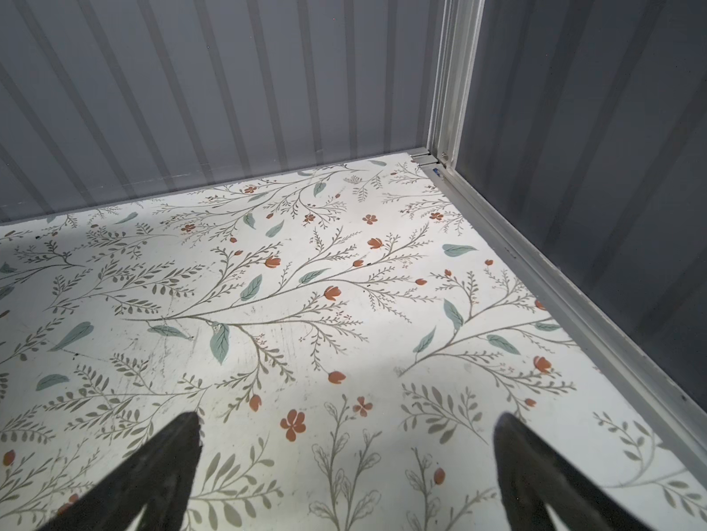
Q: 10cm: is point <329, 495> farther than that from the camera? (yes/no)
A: Yes.
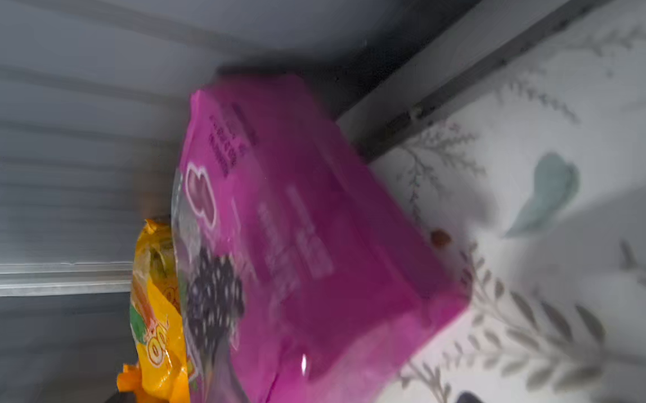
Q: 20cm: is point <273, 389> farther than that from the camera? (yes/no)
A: No.
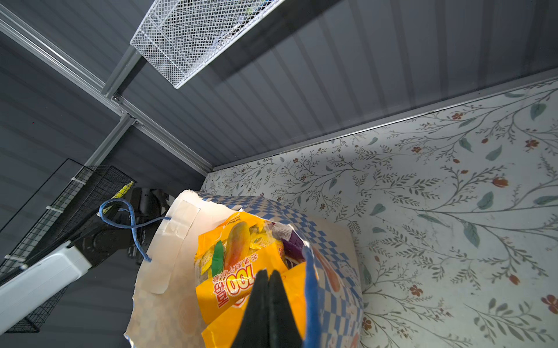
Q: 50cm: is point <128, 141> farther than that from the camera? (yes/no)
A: Yes.
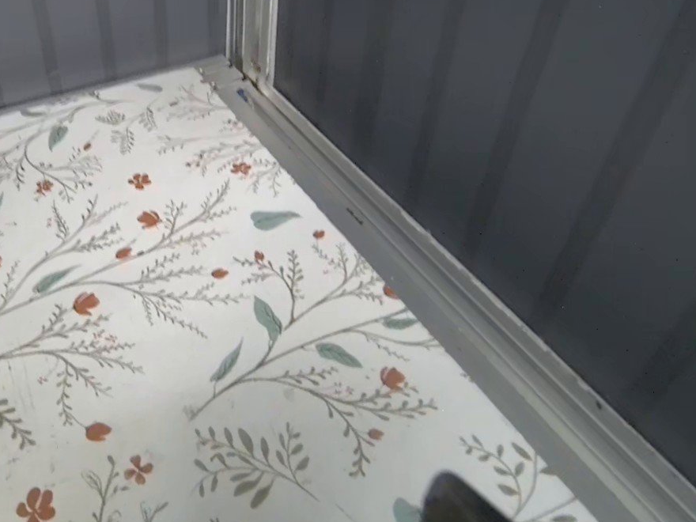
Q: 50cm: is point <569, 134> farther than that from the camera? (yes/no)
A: No.
